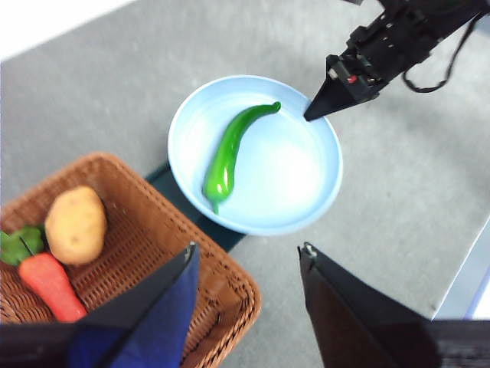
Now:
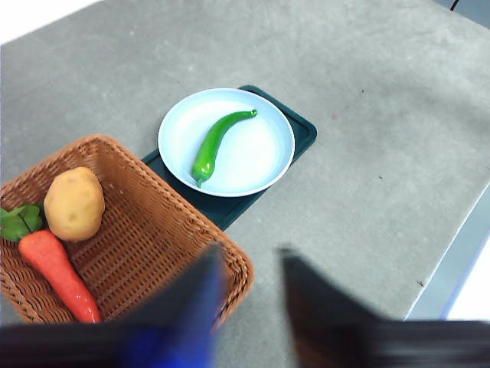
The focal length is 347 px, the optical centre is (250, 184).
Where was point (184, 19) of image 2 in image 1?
[188, 32]
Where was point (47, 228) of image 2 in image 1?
[48, 251]
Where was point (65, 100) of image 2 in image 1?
[68, 115]
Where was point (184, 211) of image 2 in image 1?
[189, 232]
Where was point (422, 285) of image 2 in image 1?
[434, 309]
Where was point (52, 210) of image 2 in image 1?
[54, 233]
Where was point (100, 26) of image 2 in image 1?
[104, 39]
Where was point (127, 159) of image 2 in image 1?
[130, 178]
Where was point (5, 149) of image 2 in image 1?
[6, 167]
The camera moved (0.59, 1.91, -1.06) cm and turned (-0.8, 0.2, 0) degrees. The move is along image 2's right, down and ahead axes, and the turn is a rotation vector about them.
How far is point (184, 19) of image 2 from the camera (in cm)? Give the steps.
Same point in image 1: (188, 32)
Lens distortion: small
With the camera's turn undone = (188, 32) rotated by (0.8, -0.2, 0) degrees = (186, 26)
Shift in y = 26 - 19 = 7 px, too small to triangulate
Estimated depth ≈ 70.0 cm
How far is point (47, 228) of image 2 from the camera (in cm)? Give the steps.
Same point in image 1: (48, 251)
Lens distortion: small
With the camera's turn undone = (48, 251) rotated by (0.8, -0.2, 0) degrees = (47, 246)
Shift in y = 246 - 228 = 18 px
Pixels from centre = 246 - 184 = 62 px
Depth = (focal length * move down - pixels from centre * move ahead) / shift = (347 * 1.91 - 62 * (-1.06)) / 18 = (662.77 - (-65.72)) / 18 = 728.49 / 18 = 40.5 cm
